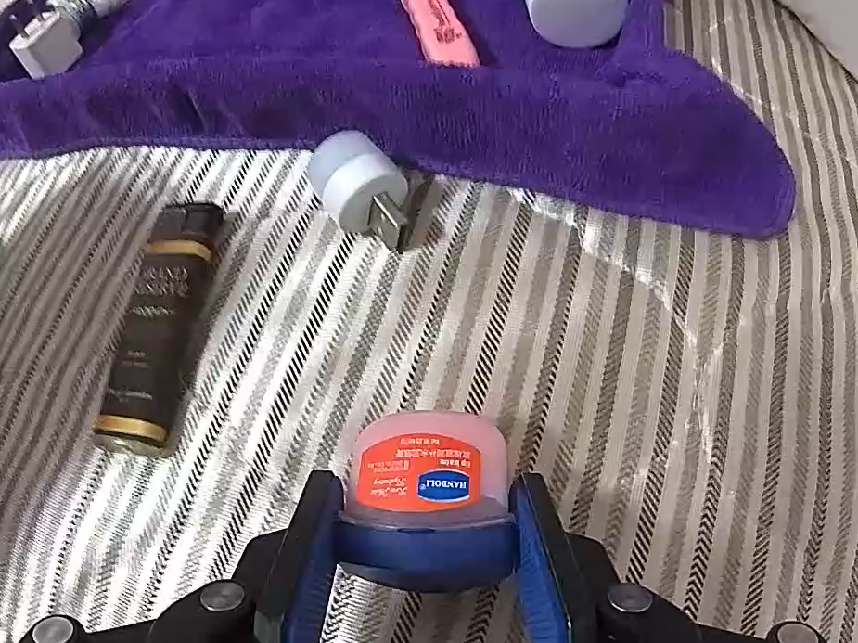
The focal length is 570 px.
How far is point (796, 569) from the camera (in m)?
0.11
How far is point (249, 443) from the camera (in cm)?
14.0
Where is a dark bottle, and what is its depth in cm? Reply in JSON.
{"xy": [160, 334], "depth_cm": 14.6}
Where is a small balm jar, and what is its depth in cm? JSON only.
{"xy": [429, 482], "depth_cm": 10.7}
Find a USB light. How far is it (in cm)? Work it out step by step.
Location: (359, 186)
Edge pixels: (334, 220), (393, 161)
Apparent size = sqrt((393 - 334)^2 + (220 - 161)^2) = 83 px
True size ≈ 2.2 cm
Distance from the camera = focal length * true size / apparent size = 570 * 2.2 / 83 = 15.1 cm
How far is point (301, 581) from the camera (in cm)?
7.9
